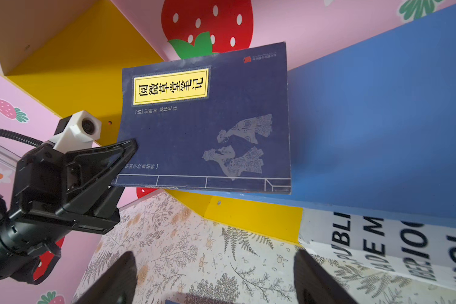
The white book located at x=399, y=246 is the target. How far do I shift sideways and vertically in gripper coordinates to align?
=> 5.8 in to the right, 2.0 in down
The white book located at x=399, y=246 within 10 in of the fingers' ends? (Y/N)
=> Y
